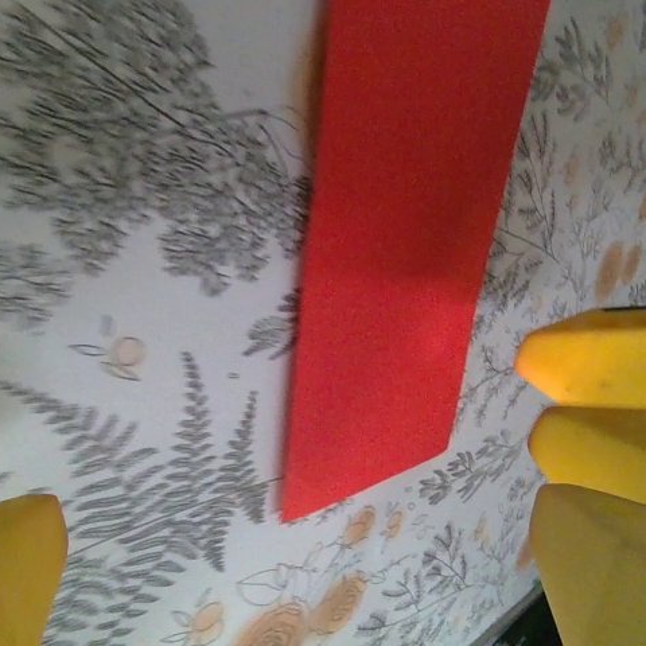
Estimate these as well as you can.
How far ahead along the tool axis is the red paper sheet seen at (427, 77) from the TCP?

113 mm.

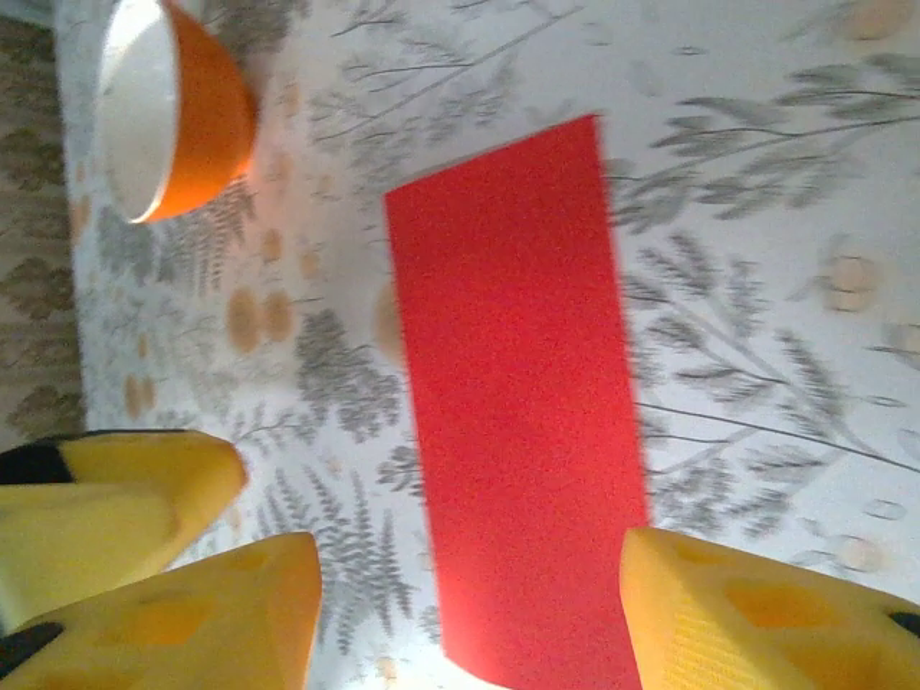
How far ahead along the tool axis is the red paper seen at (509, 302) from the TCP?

124 mm.

